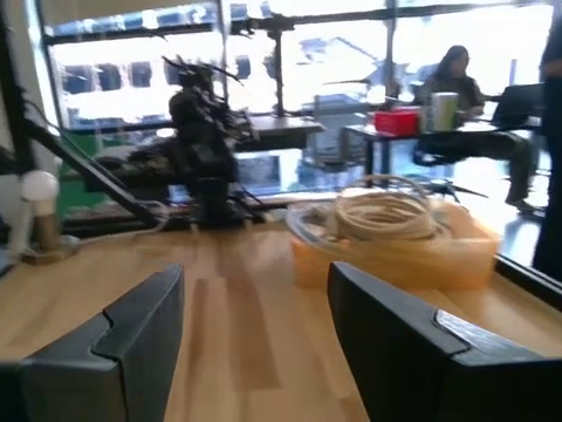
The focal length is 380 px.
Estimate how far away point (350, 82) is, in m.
3.358
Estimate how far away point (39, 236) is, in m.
0.671
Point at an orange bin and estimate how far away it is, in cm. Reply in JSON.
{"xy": [449, 263], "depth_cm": 45.7}
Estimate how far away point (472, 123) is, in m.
2.384
